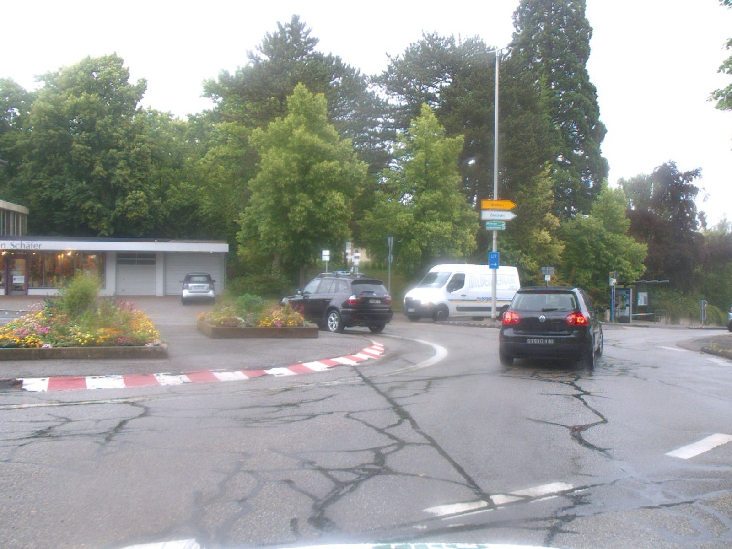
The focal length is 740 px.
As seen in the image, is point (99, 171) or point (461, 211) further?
point (99, 171)

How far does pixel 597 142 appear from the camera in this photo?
199 ft

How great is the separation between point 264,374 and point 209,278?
90.2 feet

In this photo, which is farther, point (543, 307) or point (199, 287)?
point (199, 287)

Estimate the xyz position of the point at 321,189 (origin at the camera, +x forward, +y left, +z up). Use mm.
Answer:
(36764, 2214, 4044)

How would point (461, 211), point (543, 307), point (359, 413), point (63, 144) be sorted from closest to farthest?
point (359, 413)
point (543, 307)
point (461, 211)
point (63, 144)

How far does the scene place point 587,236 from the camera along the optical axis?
4923 cm

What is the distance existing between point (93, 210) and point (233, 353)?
4682cm

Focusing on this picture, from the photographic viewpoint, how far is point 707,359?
15.0 meters

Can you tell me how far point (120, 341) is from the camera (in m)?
12.9

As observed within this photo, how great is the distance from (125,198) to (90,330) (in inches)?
1843

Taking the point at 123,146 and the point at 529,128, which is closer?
the point at 529,128

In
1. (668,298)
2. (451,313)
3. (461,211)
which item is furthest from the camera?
(668,298)

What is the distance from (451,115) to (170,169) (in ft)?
99.1

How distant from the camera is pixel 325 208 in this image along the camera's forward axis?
1420 inches

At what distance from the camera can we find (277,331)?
17.4m

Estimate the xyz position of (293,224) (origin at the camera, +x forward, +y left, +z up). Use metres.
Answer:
(35.57, 3.48, 2.30)

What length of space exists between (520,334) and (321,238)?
27.6 meters

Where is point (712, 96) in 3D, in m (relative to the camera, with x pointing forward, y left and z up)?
(14.06, -6.70, 3.29)

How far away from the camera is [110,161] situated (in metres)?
57.2

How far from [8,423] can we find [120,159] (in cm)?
5265

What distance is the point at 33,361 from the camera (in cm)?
1208

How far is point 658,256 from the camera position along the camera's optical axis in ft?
178
